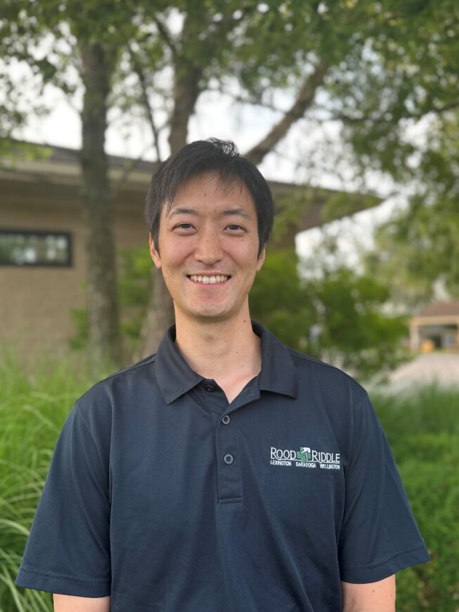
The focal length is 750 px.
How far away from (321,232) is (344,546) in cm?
793

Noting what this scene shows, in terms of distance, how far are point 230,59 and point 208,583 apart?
17.3 feet

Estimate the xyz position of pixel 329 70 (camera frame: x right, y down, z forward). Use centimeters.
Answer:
(89, -209, 667)

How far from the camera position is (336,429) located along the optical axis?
6.16 feet

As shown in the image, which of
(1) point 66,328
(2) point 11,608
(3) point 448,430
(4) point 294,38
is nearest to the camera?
(2) point 11,608

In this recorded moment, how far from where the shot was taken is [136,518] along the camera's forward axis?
1.78 metres

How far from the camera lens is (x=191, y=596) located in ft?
5.79

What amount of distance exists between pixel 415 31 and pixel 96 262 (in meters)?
3.85

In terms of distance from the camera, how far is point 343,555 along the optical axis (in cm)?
187

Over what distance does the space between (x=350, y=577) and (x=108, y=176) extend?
583cm

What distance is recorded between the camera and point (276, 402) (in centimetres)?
189

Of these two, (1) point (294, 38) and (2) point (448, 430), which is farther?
(2) point (448, 430)

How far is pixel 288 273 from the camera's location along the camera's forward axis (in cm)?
1008

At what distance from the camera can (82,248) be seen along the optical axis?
12872mm

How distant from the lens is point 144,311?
10.8 m

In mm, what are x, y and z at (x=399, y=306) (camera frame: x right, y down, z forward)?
(12463, 27, 55294)

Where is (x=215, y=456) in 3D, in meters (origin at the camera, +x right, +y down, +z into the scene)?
(-0.03, 0.36, 1.80)

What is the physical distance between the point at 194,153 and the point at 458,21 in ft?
9.03

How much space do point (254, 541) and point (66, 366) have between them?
3.64 metres

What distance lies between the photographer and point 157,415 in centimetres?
187

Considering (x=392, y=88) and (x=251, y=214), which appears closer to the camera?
(x=251, y=214)

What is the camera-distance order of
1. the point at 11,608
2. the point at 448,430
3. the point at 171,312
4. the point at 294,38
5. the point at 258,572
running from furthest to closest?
the point at 448,430, the point at 171,312, the point at 294,38, the point at 11,608, the point at 258,572

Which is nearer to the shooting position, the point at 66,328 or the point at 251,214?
the point at 251,214
